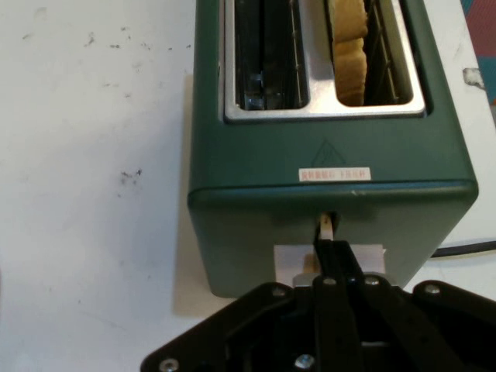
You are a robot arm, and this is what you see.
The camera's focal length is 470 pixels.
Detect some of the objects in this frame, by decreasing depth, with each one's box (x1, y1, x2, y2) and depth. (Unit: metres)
bread slice: [334, 38, 367, 106]; 0.230 m
bread slice: [328, 0, 367, 43]; 0.214 m
green toaster: [188, 0, 478, 297]; 0.210 m

